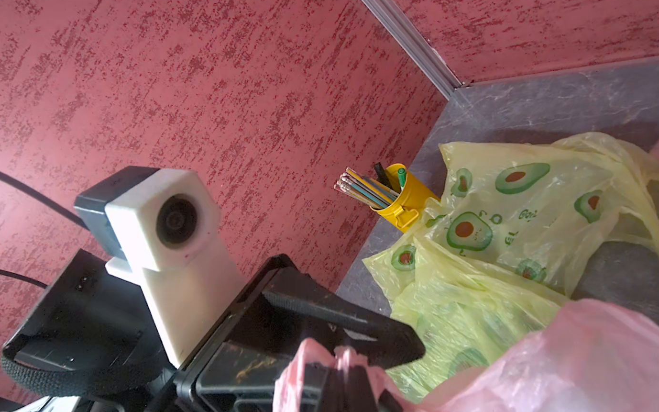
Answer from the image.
| the spot at pixel (x=231, y=92) ↔ the spot at pixel (x=48, y=19) distance (centimetres) | 28 |
| the spot at pixel (x=572, y=211) vs the spot at pixel (x=238, y=138) closest | spot at pixel (x=572, y=211) |
| Distance (the spot at pixel (x=286, y=63), the spot at pixel (x=138, y=279)) (centimetres) | 60 |
| measured depth of the spot at pixel (x=485, y=294) (centimetres) | 40 |
| farther target (the spot at pixel (x=138, y=279), the spot at pixel (x=48, y=19)) | spot at pixel (x=48, y=19) |
| range to the spot at pixel (x=286, y=63) (centimetres) | 65 |
